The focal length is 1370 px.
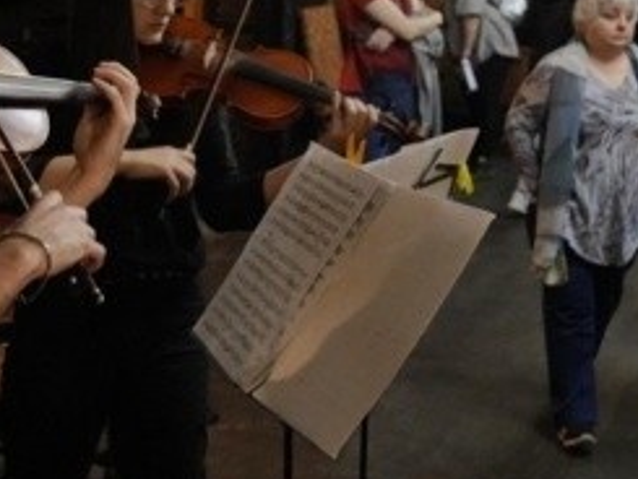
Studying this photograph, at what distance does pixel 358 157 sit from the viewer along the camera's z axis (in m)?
6.00

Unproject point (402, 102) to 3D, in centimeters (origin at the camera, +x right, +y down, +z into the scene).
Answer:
(38, -62, 619)

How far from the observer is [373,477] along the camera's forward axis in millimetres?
4059

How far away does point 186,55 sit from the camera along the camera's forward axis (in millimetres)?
2752

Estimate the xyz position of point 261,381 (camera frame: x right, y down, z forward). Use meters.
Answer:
(-0.09, 0.21, 2.06)

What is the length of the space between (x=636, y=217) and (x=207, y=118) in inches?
76.3

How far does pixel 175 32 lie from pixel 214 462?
1.62 m

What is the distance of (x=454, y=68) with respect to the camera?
339 inches

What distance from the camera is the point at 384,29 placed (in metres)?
5.99

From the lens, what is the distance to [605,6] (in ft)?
13.4

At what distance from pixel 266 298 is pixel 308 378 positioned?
0.59 feet

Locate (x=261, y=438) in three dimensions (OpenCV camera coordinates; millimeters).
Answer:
(-175, 602, 4224)

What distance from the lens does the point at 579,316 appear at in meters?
4.23

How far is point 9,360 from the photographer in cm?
249

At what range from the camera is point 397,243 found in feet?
6.67
